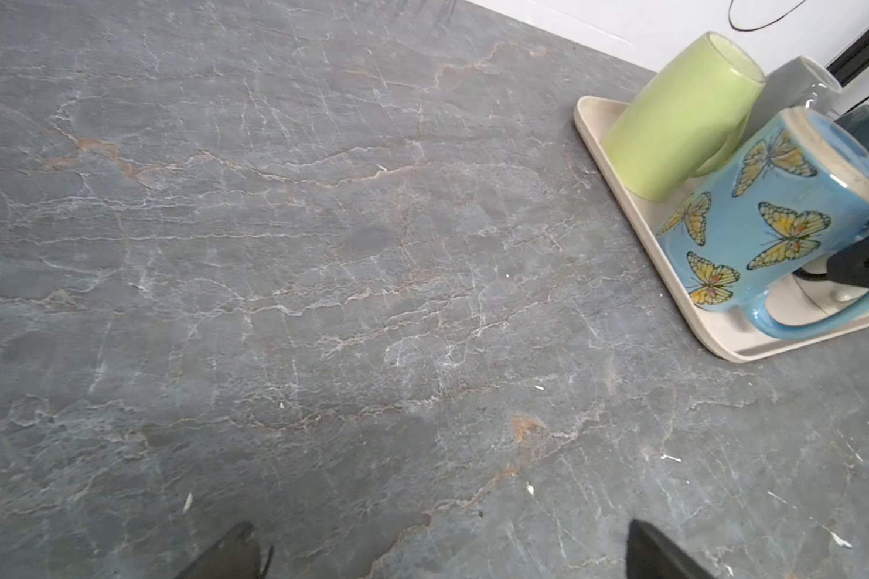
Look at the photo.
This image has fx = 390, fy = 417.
**Question:** To put the glossy blue mug @ (762,225) at the image centre by sliding the object itself, should it move right or left?
**Answer:** left

**Question:** In a per-half count of items, which half's total, right or left, does the glossy blue mug @ (762,225) add to?
**Answer:** right

**Question:** Seen from the camera, would moving leftward make the gripper's sideways miss of the matte lime-green mug @ (678,115) worse?
**Answer:** yes

**Question:** If the robot turns its camera a little to the right, does the matte lime-green mug @ (678,115) move toward the middle of the view?
**Answer:** yes

